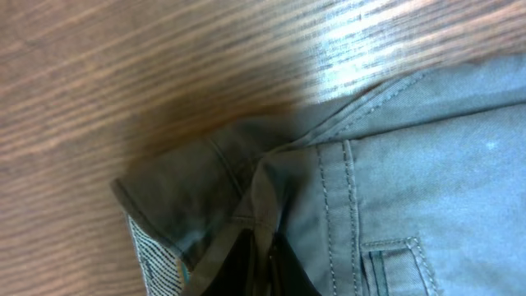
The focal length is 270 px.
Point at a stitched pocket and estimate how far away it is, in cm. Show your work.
Pixel: (397, 270)
Endpoints: (364, 271), (428, 266)
Apparent span = √((428 - 364)² + (271 - 266)²) = 64 px
Physical span ≈ 2.7 cm
Distance = focal length × physical span / apparent span = 270 × 2.7 / 64 = 11.4 cm
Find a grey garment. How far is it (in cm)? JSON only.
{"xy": [382, 173], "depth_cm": 10.3}
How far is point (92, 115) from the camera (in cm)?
11.3
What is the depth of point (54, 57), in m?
0.109
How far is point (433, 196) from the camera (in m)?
0.105
